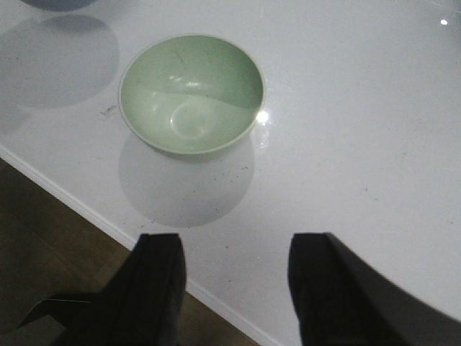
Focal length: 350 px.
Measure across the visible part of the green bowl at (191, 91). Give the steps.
Real span ≈ 12.8 cm
Opposite edges: (119, 94), (263, 94)
Span in the image = 263 - 119 = 144 px
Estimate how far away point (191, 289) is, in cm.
30.9
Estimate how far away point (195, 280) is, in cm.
31.4
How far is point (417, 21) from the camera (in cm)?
45.2
